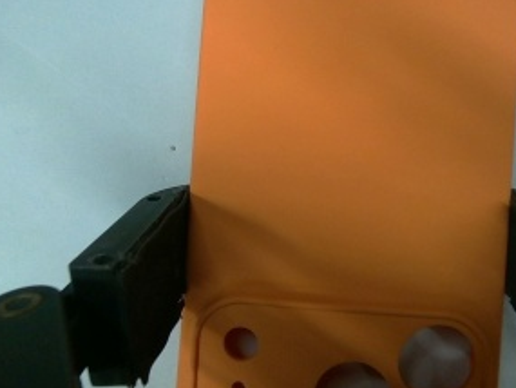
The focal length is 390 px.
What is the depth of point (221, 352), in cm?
8.1
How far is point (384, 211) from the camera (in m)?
0.082
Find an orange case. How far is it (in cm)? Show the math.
Location: (361, 51)
Edges: (194, 166), (508, 188)
Span in the image = √((508 - 194)² + (188 - 166)²) = 315 px
Physical span ≈ 6.7 cm
Distance = focal length · physical span / span in the image = 390 · 6.7 / 315 = 8.3 cm
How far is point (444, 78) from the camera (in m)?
0.081
